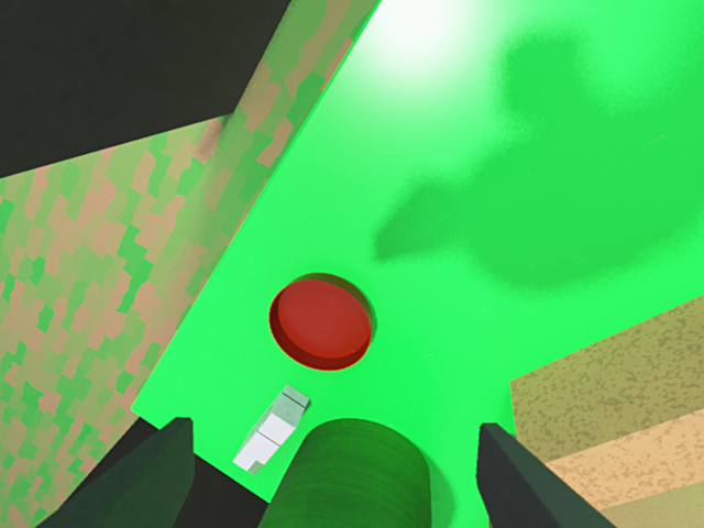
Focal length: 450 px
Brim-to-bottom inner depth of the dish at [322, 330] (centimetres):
1
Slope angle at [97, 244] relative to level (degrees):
0
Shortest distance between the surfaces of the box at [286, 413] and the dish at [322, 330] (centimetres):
4
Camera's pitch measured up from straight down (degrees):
28
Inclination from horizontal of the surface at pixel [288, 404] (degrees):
90
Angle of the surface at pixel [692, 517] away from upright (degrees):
0
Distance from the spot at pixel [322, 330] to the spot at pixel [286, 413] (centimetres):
7
